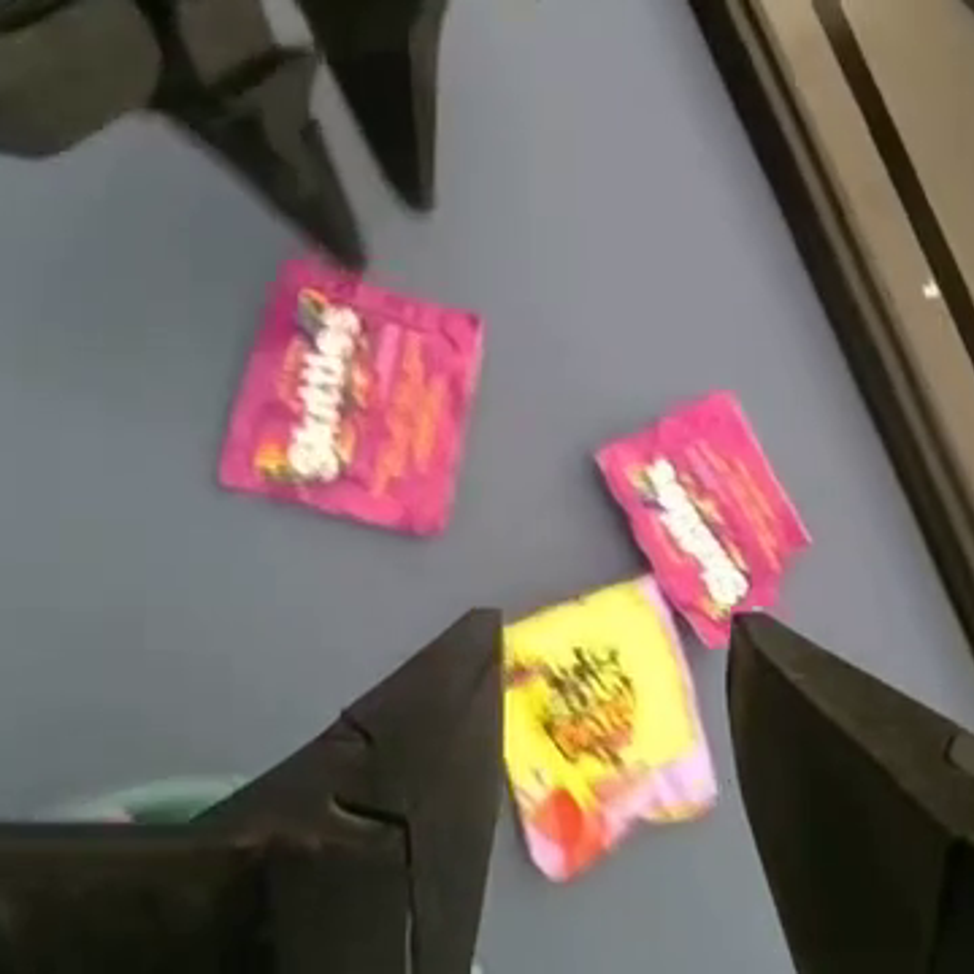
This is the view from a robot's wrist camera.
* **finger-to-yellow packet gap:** 19.3 cm
